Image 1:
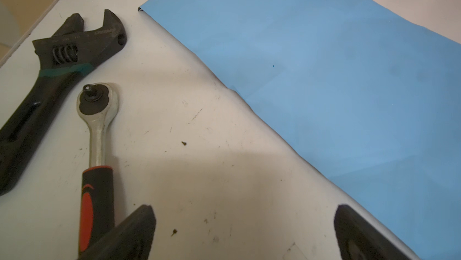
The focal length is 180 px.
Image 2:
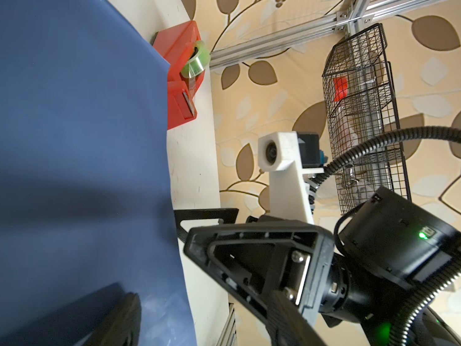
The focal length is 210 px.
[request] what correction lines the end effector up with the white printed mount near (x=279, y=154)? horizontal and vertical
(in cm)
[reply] Right: 6.5 cm, up: 3.1 cm.
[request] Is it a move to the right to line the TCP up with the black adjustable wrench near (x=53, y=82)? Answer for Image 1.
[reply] No.
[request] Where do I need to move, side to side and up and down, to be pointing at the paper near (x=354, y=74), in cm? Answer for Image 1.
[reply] Right: 12.6 cm, up: 2.8 cm.
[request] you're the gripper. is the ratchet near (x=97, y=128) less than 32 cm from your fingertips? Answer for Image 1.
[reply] Yes.
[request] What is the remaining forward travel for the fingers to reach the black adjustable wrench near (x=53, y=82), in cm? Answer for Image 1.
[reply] Around 10.2 cm.
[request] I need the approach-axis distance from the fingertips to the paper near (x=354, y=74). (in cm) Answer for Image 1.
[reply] Around 14.2 cm.
